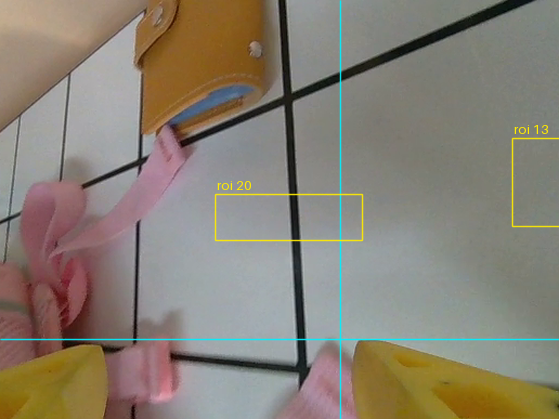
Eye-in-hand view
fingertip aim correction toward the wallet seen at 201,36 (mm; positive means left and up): +9, +57
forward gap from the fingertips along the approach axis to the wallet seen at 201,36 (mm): 129
